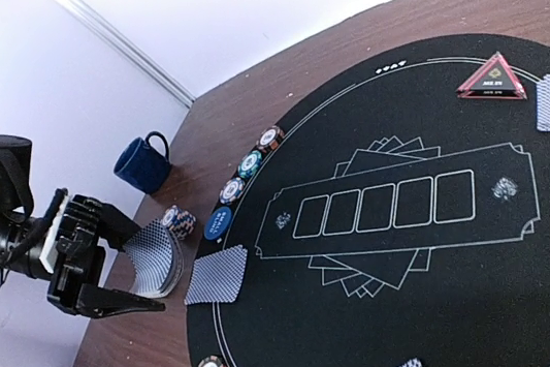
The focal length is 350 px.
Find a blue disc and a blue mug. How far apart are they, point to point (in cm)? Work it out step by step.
Blue disc: pixel (220, 220), depth ≈ 44.4 cm
Blue mug: pixel (141, 165), depth ≈ 63.2 cm
Gap in the image plane ≈ 20.2 cm
Depth gap = 63.2 − 44.4 = 18.8 cm
Straight-line distance = √(gap in the image plane² + depth gap²) = √(20.2² + 18.8²) = 27.6 cm
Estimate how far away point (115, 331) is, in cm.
49.4
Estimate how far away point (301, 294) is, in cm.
29.9
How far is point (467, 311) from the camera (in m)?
0.20
